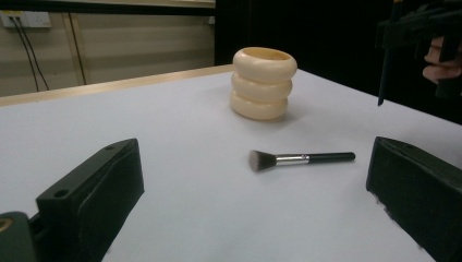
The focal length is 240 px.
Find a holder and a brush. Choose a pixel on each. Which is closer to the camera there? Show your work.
Holder: pixel (262, 82), depth ≈ 35.4 cm
Brush: pixel (299, 161), depth ≈ 29.3 cm
Compare the depths: 29.3 < 35.4
Answer: brush
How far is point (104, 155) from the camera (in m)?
0.076
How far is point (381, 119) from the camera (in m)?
0.443
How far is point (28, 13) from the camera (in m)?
1.091
